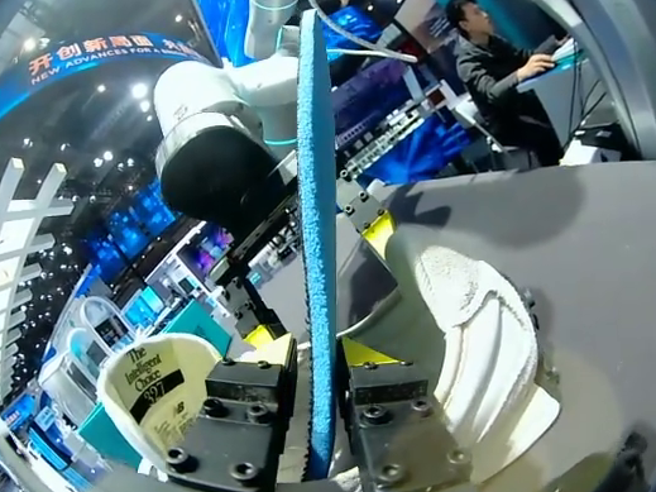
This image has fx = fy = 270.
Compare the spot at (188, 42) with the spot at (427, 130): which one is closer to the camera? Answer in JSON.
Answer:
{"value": "spot at (427, 130)"}
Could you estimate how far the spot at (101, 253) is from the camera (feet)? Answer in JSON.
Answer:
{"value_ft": 15.9}
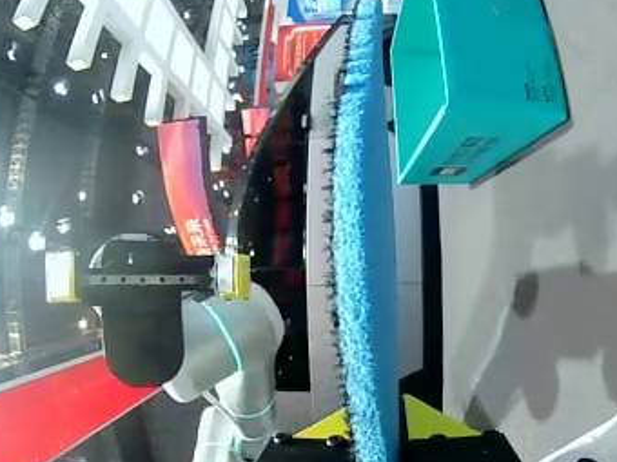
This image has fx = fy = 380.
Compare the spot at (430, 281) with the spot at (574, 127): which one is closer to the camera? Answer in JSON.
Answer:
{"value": "spot at (574, 127)"}
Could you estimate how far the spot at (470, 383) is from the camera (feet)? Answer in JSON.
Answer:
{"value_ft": 2.2}
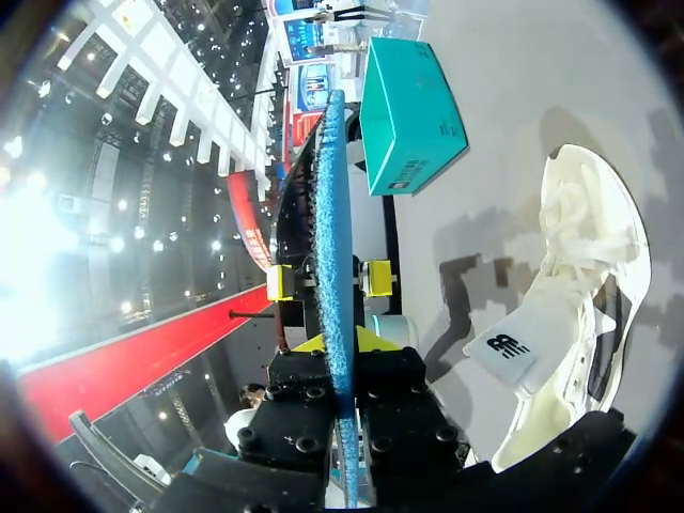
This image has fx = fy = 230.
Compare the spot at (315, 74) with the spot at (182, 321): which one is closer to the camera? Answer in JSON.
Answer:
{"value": "spot at (182, 321)"}
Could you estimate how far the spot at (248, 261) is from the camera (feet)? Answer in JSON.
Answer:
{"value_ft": 22.4}
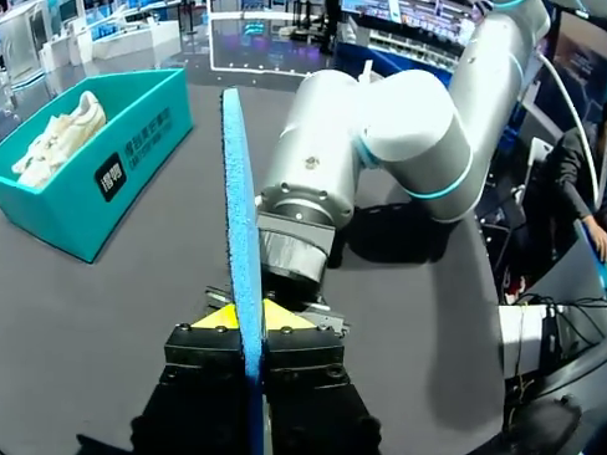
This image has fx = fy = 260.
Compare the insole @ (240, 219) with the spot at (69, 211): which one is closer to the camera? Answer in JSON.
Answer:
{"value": "insole @ (240, 219)"}
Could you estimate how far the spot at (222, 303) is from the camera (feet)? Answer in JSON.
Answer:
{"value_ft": 0.7}
